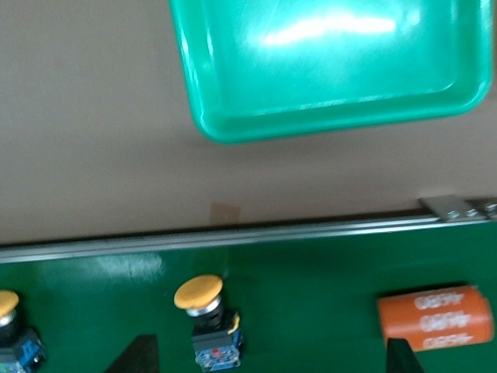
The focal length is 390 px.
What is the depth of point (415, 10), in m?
0.325
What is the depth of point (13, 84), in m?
0.351
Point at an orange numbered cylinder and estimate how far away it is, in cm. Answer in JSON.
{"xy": [450, 317], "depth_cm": 30.7}
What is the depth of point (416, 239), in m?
0.316
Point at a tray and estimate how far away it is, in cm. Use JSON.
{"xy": [295, 48], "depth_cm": 33.7}
